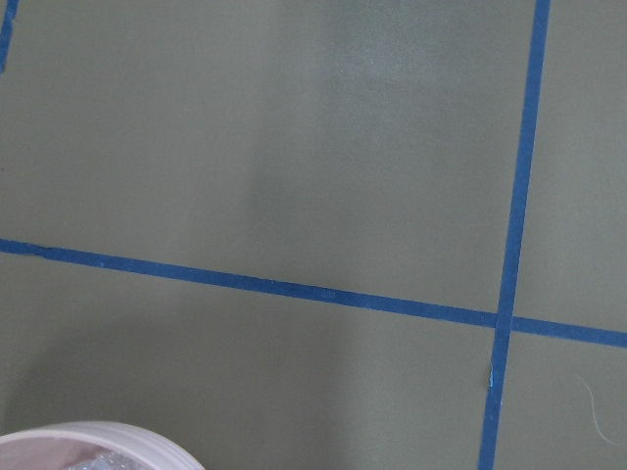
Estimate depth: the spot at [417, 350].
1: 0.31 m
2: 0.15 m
1
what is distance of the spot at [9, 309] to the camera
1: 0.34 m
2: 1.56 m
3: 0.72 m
1
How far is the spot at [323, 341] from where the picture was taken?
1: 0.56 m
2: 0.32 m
2
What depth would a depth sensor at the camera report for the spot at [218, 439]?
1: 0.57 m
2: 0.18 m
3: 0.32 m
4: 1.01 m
3
